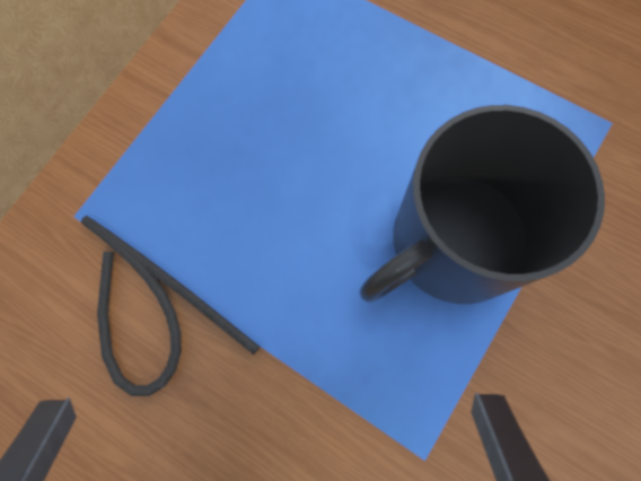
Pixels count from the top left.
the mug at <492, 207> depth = 306 mm
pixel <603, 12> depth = 341 mm
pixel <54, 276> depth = 314 mm
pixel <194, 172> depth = 326 mm
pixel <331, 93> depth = 335 mm
